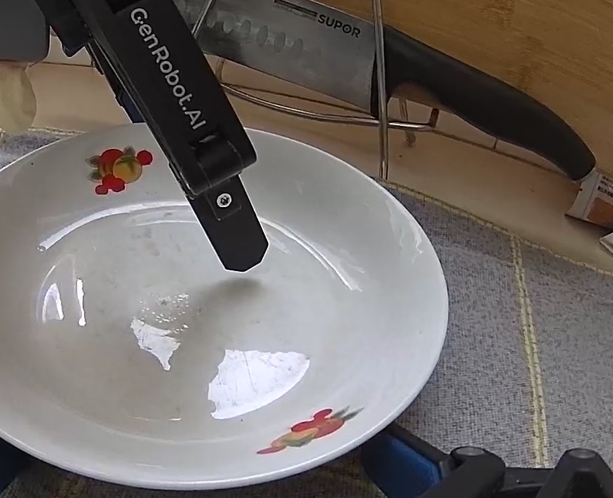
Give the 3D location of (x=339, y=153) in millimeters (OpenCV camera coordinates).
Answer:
(21, -57, 306)

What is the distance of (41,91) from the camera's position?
1.097 feet

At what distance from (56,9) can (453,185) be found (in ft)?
0.790

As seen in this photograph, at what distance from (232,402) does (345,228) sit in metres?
0.081

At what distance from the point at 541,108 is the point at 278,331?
0.181 meters

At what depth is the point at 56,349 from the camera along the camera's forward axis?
14.2cm

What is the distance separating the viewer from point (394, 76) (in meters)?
0.248

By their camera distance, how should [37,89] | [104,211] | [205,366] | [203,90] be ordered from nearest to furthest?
[203,90], [205,366], [104,211], [37,89]

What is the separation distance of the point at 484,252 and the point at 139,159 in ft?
0.570

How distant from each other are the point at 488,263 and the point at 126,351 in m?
0.178

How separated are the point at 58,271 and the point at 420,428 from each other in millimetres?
137

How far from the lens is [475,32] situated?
0.250 m

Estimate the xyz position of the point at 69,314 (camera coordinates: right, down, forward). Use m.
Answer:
(-0.077, 0.021, 0.153)

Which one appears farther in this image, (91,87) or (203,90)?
(91,87)

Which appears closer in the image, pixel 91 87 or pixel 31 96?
pixel 31 96

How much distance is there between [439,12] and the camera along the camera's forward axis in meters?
0.249

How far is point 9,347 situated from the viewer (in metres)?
0.130

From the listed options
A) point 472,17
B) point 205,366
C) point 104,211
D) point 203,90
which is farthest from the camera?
point 472,17

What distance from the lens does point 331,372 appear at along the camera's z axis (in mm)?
153

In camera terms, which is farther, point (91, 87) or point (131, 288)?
point (91, 87)

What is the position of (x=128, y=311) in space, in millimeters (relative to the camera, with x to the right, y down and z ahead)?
(-58, 20, 160)

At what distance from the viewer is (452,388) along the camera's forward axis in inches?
7.18

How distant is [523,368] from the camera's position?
198 millimetres
